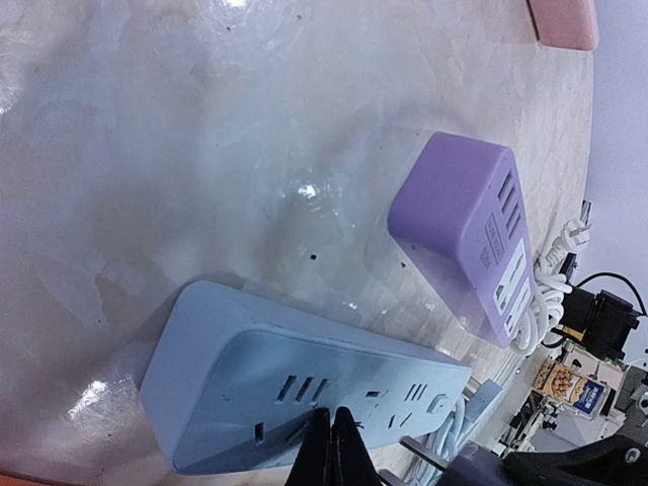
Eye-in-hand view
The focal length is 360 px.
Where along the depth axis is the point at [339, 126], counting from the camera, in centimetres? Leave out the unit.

10.1

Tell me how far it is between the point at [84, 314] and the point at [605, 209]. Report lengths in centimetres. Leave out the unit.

74.2

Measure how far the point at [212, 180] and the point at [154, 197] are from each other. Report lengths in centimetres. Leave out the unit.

1.5

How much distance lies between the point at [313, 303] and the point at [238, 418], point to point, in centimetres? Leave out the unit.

5.2

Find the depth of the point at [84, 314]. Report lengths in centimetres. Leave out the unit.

6.9

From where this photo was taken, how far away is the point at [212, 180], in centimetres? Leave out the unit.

8.1

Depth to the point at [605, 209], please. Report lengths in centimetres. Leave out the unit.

52.4

